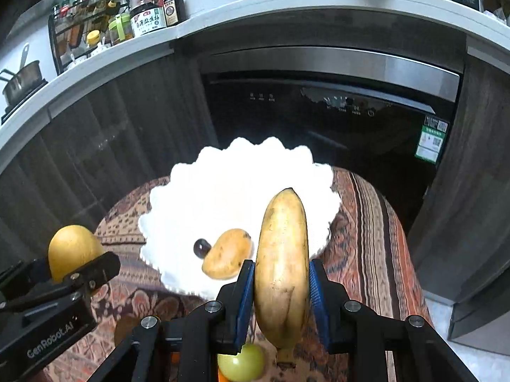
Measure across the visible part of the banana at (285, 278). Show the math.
Real size ≈ 2.7 cm
Opposite edges: (254, 278), (308, 278)
Size in pixels = 308 - 254 = 54 px
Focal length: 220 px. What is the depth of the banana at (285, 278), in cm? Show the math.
Distance from the camera = focal length · real size / size in pixels = 220 · 2.7 / 54 = 11.0 cm
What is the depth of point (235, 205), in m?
0.36
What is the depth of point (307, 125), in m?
0.44
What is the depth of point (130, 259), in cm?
30.1
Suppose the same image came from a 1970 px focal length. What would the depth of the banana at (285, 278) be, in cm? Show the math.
Distance from the camera = focal length · real size / size in pixels = 1970 · 2.7 / 54 = 98.5 cm
